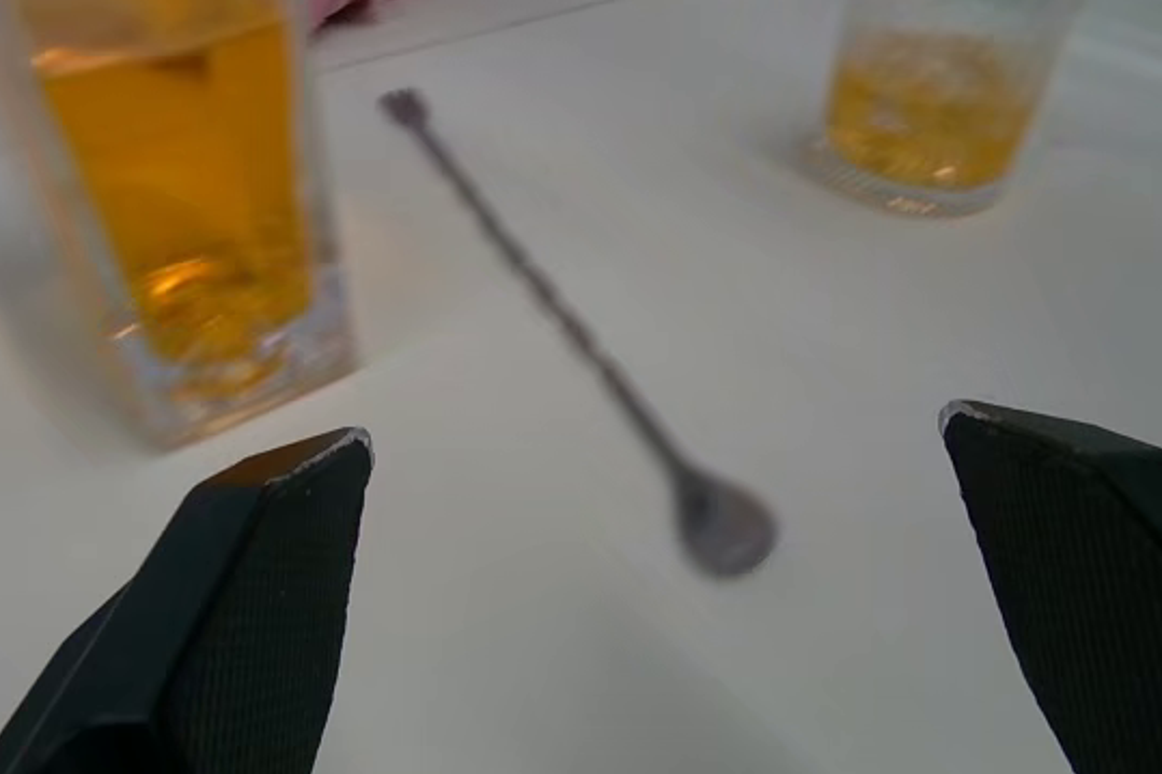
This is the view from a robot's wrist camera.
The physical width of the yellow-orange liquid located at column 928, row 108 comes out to 6.4 cm.
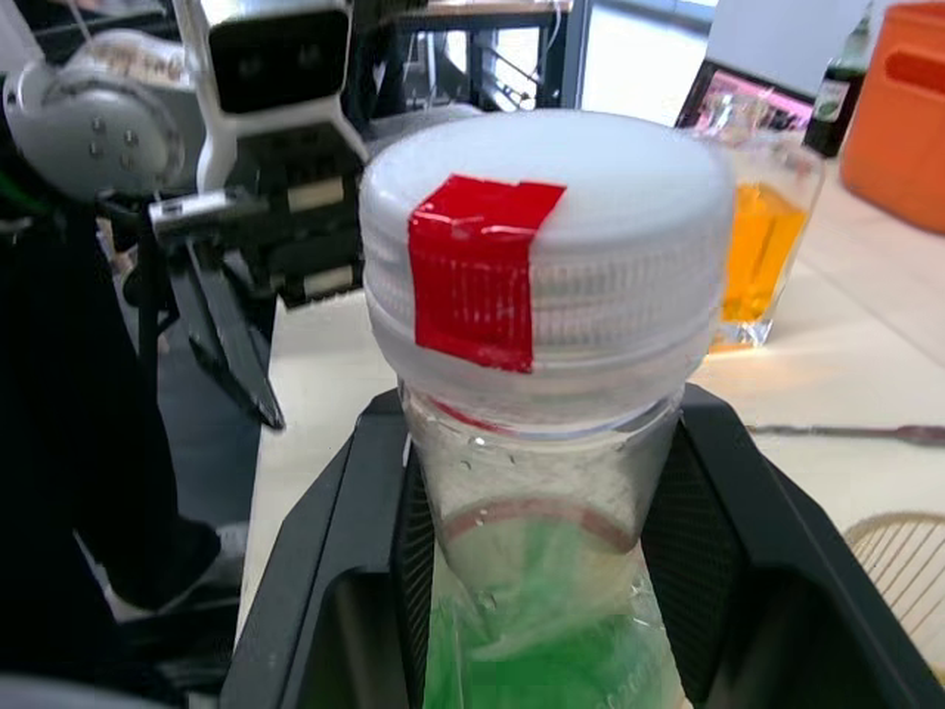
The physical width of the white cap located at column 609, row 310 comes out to 3.7 cm.
